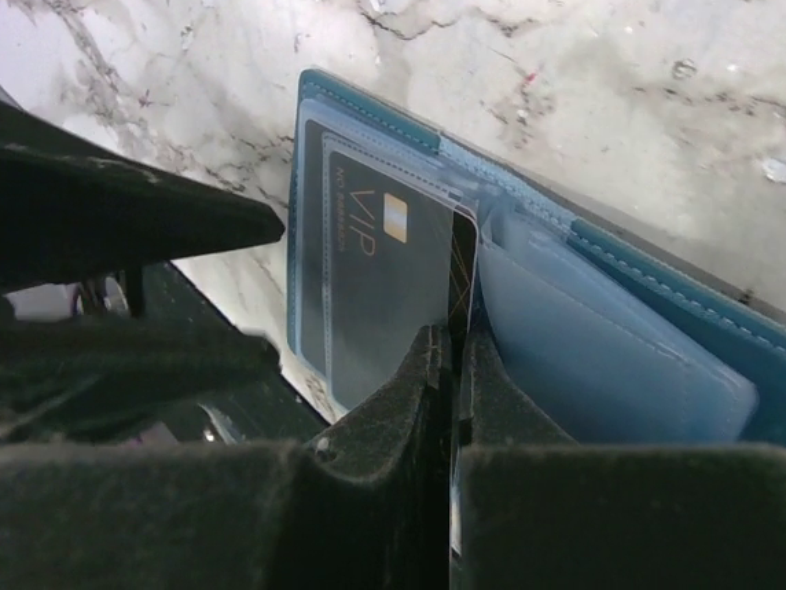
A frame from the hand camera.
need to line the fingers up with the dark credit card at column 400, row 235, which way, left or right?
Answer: Left.
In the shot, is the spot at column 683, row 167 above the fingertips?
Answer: Yes.
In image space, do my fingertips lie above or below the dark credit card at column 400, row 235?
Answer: Below.
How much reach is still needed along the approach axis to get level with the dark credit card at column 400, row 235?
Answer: 21 millimetres.
